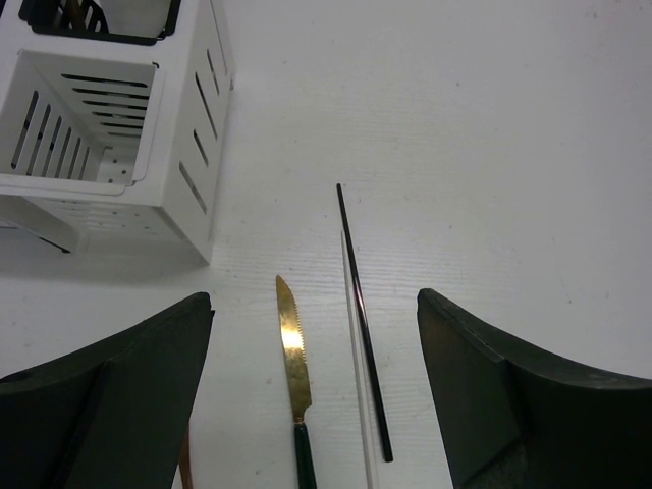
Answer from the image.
Prompt: Depth reading at the spot at pixel (293, 319)? Roughly is fine.
Response: It's 323 mm away.

Prompt: What's the depth to the spot at pixel (234, 323)? Roughly is fine.
Response: The depth is 319 mm.

Prompt: Straight-line distance, the spot at pixel (73, 84) to the spot at pixel (293, 319)? Roughly is fine.
Response: ~218 mm

Prompt: What's farther from the viewpoint: the spot at pixel (73, 84) or the spot at pixel (438, 217)?
Response: The spot at pixel (438, 217) is farther.

Prompt: The spot at pixel (503, 364) is it farther from camera than the spot at pixel (512, 297)? True or false?
Response: False

